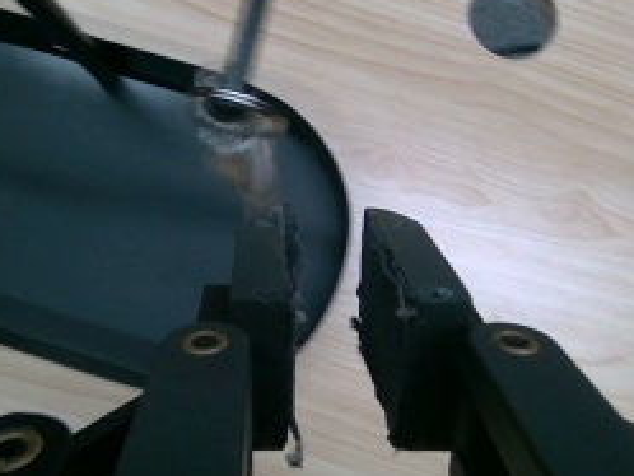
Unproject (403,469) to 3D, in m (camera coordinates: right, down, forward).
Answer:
(0.042, 0.115, 0.280)

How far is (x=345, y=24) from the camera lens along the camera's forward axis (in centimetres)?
30.1

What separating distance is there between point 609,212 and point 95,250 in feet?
0.884

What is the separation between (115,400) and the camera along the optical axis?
0.895 feet

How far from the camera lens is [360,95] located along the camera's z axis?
298mm

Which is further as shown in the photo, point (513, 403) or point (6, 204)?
point (6, 204)

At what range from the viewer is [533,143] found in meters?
0.302

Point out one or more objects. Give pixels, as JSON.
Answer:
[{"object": "small blurred trinket", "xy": [235, 115]}]

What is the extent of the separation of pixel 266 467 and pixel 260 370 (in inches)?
8.64

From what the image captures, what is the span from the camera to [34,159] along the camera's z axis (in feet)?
0.922

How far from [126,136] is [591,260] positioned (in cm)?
25.2

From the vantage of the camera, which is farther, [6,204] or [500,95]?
[500,95]

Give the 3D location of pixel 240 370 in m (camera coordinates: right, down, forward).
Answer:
(-0.009, 0.016, 0.066)

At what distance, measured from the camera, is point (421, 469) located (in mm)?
280

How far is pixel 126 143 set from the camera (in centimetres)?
28.4

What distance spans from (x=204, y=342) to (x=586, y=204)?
27.8 centimetres

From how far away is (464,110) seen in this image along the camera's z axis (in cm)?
30.1

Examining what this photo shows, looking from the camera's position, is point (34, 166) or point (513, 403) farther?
point (34, 166)
